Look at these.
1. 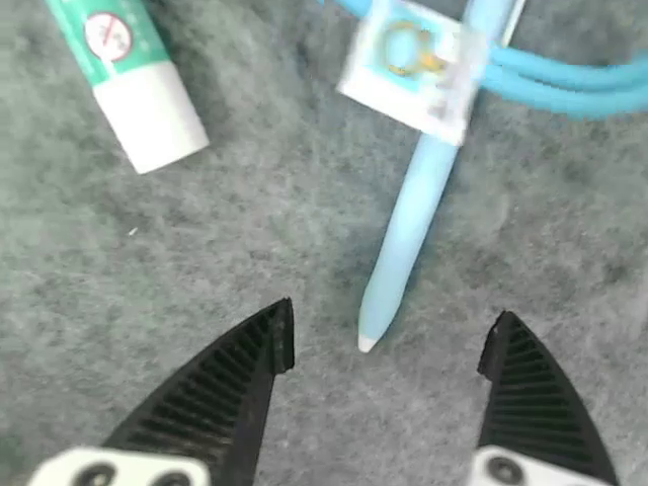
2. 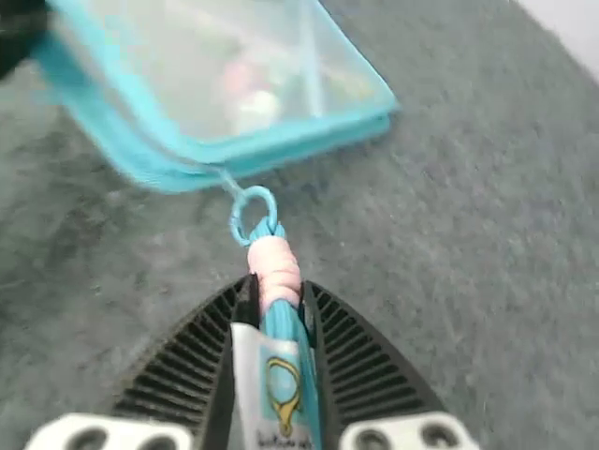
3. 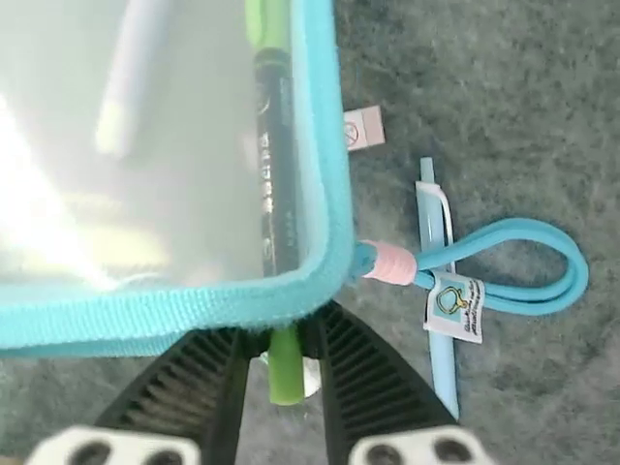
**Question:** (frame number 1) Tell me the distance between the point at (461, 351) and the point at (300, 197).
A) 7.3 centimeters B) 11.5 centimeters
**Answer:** A

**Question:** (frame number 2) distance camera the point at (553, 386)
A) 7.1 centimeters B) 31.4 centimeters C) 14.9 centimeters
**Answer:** B

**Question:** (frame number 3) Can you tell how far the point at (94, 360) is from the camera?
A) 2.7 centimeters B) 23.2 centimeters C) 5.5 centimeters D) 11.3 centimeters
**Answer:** B

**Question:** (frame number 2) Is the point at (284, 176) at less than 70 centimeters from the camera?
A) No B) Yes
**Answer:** B

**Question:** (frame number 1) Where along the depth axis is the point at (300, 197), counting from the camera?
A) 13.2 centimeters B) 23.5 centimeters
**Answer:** A

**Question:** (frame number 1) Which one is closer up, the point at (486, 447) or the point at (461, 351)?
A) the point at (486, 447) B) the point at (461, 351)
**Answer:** A

